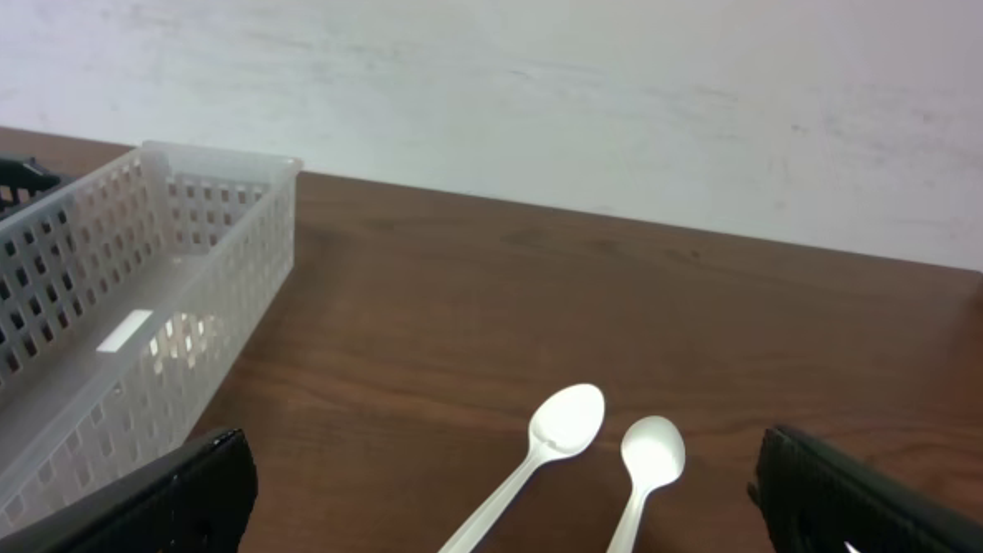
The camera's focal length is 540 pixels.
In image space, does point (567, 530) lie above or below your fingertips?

Below

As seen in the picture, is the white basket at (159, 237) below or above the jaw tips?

Above

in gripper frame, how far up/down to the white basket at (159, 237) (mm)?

77 millimetres down

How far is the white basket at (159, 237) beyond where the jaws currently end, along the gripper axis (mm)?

321 millimetres

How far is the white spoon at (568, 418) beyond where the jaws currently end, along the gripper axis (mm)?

186 millimetres

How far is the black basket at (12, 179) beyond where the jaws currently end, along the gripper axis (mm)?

264 millimetres

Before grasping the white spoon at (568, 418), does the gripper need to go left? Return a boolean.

False

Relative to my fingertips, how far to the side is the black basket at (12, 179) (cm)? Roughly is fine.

31 centimetres to the left

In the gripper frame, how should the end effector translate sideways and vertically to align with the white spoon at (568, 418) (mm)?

43 millimetres to the right, 141 millimetres down

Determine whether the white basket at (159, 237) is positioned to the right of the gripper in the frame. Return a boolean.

False

